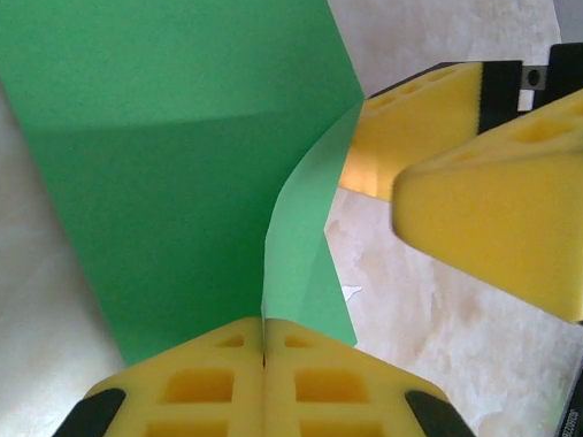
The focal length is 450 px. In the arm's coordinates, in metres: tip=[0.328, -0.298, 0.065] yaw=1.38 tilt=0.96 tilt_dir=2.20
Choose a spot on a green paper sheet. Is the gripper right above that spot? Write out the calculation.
Green paper sheet: pixel (161, 41)
Going straight down, the gripper lands at: (162, 323)
Gap right in the picture ~ -0.009 m
Gap up in the picture ~ 0.077 m
Picture right, in the arm's axes = (cos(yaw), sin(yaw)) = (cos(1.38), sin(1.38)) = (0.190, 0.982)
Picture up, in the arm's axes = (-sin(yaw), cos(yaw)) = (-0.982, 0.190)
Move = gap right * picture right + gap up * picture up = -0.009 * (0.190, 0.982) + 0.077 * (-0.982, 0.190) = (-0.077, 0.006) m
Goal = tip + move = (0.328, -0.298) + (-0.077, 0.006) = (0.251, -0.292) m
Length of the move = sqrt((-0.077)**2 + 0.006**2) = 0.077 m
Lined up (within 0.02 m)? 0.077 >= 0.02, so no
